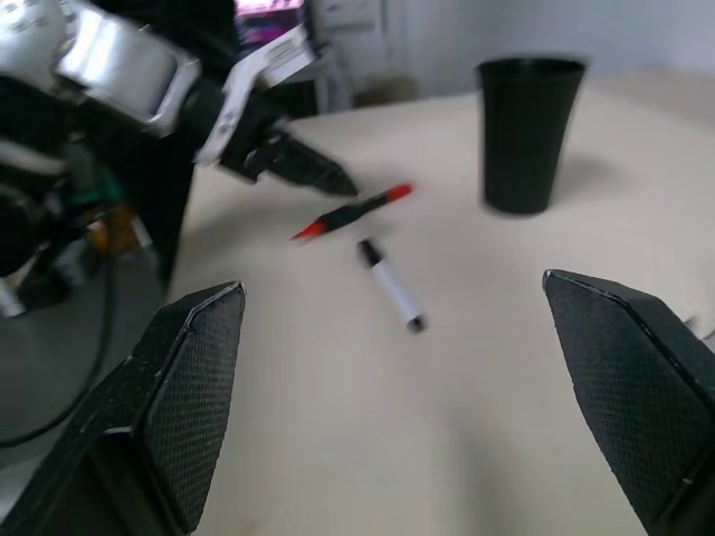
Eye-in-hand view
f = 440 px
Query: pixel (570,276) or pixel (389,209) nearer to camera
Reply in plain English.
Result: Pixel (570,276) is in front.
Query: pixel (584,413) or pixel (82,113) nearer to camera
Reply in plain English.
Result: Pixel (584,413) is in front.
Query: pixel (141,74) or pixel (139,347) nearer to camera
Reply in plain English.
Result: Pixel (139,347) is in front.
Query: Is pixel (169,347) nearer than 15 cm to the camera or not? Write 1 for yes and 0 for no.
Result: 1
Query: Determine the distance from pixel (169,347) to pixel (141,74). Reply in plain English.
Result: About 27.0 cm.
